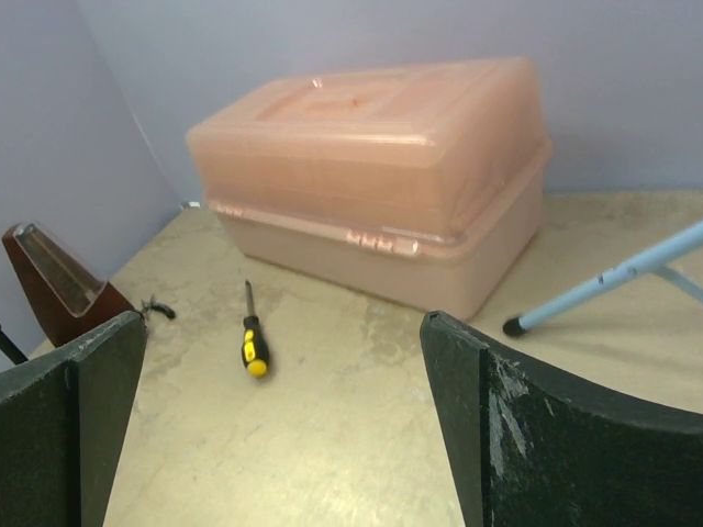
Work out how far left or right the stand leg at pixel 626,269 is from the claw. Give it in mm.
right by 237 mm
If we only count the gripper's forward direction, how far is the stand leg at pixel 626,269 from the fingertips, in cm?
12.4 cm
